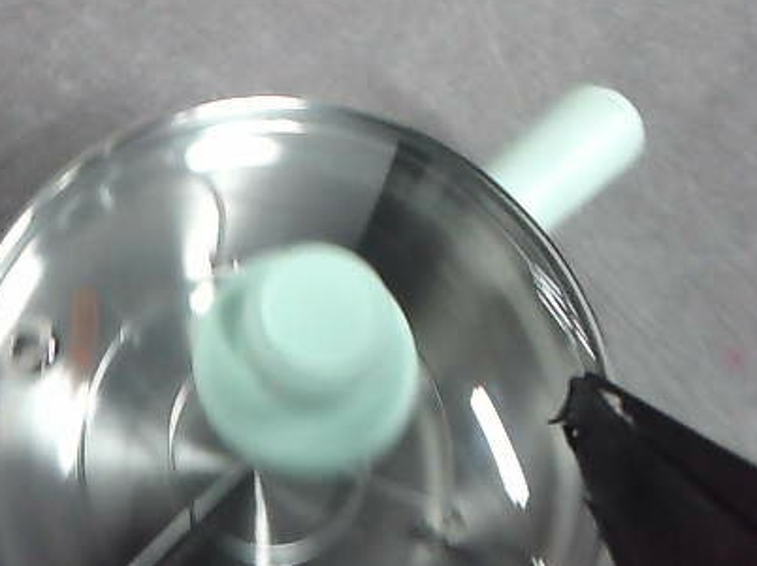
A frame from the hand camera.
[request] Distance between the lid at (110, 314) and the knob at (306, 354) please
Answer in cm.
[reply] Somewhere around 7.7 cm.
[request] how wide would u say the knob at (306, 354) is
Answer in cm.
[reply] About 4.6 cm across.
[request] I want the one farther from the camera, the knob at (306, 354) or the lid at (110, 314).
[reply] the lid
